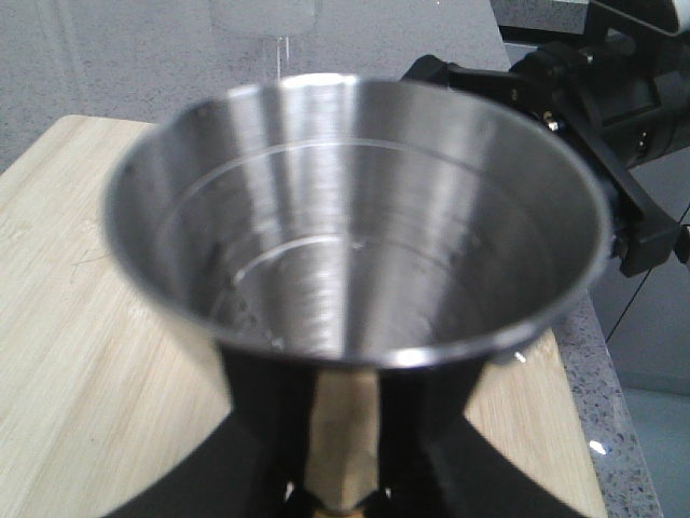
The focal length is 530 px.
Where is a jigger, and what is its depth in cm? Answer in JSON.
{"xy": [358, 237], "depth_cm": 11.7}
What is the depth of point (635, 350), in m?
1.134
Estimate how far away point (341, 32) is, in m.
0.541
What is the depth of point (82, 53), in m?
0.454
